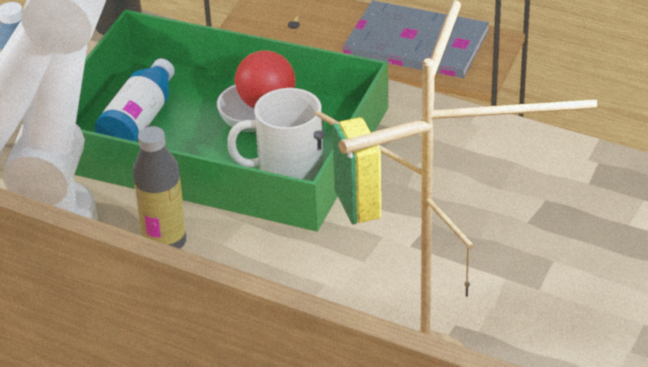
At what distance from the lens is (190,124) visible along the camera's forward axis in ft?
7.153

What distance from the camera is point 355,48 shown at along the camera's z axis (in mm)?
3276

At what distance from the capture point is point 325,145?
213.7 cm

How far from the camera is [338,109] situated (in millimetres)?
2194

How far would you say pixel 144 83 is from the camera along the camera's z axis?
84.99 inches

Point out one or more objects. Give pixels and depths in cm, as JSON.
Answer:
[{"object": "mug", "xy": [283, 134], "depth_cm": 200.3}, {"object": "bottle", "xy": [137, 102], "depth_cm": 213.3}]

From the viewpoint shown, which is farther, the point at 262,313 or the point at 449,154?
the point at 449,154

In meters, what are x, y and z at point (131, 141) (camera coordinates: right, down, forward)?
(-0.237, -0.052, 2.042)

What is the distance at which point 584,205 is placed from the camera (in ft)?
6.682

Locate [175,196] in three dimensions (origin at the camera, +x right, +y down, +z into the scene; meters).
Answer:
(-0.174, 0.015, 1.947)

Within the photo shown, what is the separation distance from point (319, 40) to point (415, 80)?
9.24 inches

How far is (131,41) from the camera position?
228.7 cm

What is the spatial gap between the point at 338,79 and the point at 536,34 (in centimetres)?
175.7

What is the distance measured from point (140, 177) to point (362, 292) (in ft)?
0.953

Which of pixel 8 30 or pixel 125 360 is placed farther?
pixel 8 30

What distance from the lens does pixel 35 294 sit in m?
1.481

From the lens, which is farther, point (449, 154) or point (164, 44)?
point (164, 44)

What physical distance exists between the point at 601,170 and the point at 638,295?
22.7 centimetres
